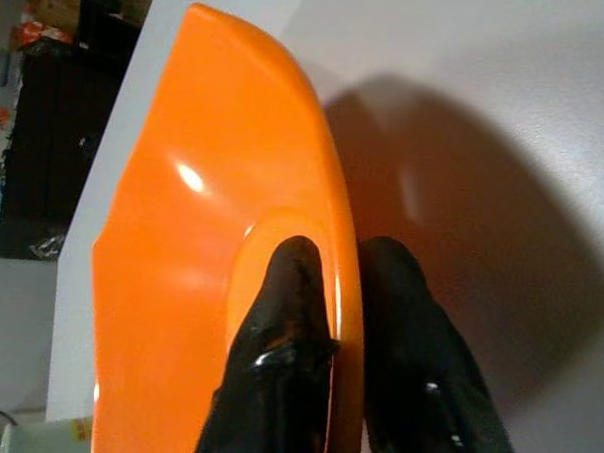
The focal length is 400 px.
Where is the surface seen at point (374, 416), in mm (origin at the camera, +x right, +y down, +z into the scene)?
(11, 29, 62)

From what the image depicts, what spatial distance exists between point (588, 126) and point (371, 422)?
0.073m

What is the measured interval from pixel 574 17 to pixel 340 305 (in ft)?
0.266

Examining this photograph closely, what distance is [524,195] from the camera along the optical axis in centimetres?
9.0

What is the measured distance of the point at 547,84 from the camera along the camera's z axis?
8.9 centimetres

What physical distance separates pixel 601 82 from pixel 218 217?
0.151 m

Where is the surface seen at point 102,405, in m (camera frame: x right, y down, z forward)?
(-0.096, 0.086, 0.194)

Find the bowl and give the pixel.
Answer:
(199, 238)

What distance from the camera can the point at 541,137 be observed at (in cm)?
8.9

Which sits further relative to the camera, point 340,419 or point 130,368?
point 130,368

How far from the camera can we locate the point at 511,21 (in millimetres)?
97

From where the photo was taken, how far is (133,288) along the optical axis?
21.1 centimetres

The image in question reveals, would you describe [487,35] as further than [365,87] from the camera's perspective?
No

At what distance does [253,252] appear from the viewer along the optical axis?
17.7 cm

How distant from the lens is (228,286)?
196 millimetres

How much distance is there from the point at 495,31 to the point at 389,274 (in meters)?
0.073

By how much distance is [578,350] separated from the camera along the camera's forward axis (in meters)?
0.078

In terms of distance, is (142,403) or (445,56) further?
(142,403)
